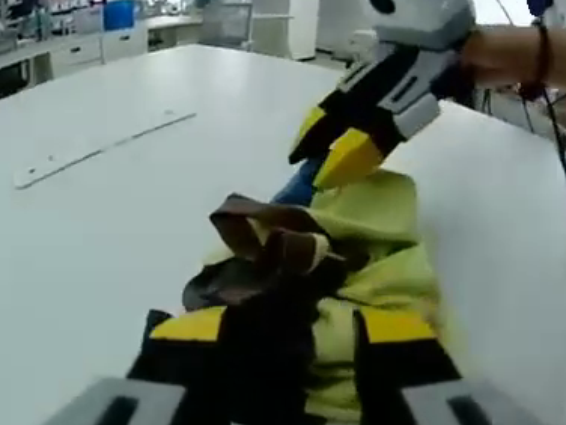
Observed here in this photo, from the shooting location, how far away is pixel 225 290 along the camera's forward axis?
15.0 centimetres

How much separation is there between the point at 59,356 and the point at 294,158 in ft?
0.738

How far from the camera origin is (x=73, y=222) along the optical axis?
0.255 m

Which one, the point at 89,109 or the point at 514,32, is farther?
the point at 89,109

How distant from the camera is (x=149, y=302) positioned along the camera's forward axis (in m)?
0.200

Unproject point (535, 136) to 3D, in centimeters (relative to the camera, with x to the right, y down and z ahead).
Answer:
(53.7, -14.4, 50.4)

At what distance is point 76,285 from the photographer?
0.201 metres

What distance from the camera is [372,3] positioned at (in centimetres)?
18.1

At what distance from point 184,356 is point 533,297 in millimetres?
269

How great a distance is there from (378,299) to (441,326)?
6.5cm

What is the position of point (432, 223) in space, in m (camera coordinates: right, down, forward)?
(0.143, 0.013, 0.280)

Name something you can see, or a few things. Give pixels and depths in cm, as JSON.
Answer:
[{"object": "garment", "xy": [321, 276], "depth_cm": 16.2}, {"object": "pale strip", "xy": [103, 146], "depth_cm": 37.2}]

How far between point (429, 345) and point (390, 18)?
204 millimetres

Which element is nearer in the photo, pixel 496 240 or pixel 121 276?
pixel 121 276

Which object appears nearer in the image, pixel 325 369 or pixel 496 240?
pixel 325 369

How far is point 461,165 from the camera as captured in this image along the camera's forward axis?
1.236ft

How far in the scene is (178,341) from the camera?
0.307 feet

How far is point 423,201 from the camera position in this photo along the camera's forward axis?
12.15 inches
